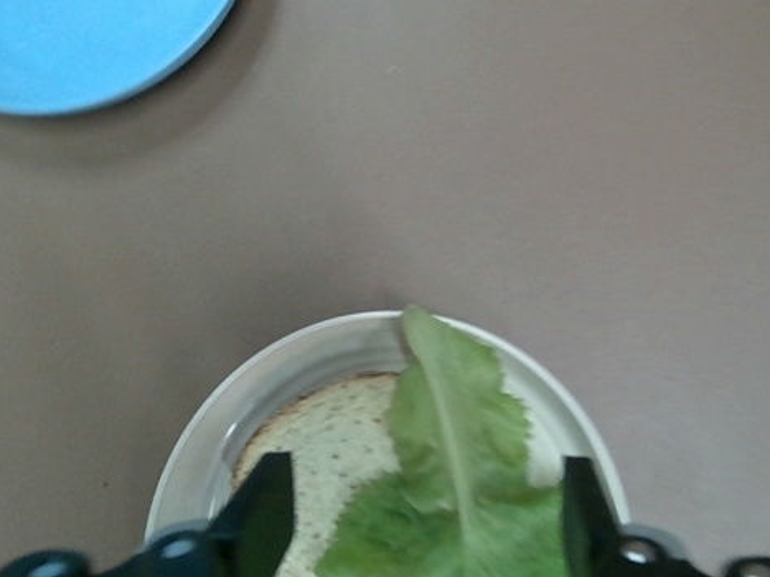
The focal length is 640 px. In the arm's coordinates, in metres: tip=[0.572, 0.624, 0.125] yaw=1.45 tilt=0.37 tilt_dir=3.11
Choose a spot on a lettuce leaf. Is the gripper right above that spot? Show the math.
Lettuce leaf: pixel (457, 506)
Where the gripper would land: (453, 461)
Gap right in the image ≈ 0.001 m
Gap up in the image ≈ -0.017 m
Image right, in the arm's axes = (cos(yaw), sin(yaw)) = (cos(1.45), sin(1.45)) = (0.121, 0.993)
Image up, in the arm's axes = (-sin(yaw), cos(yaw)) = (-0.993, 0.121)
Move = gap right × image right + gap up × image up = 0.001 × (0.121, 0.993) + (-0.017) × (-0.993, 0.121) = (0.017, -0.001) m
Target = tip + move = (0.572, 0.624) + (0.017, -0.001) = (0.589, 0.623) m
Length of the move = √(0.017² + (-0.001)²) = 0.017 m
Lined up (within 0.02 m)? 0.017 < 0.02, so yes
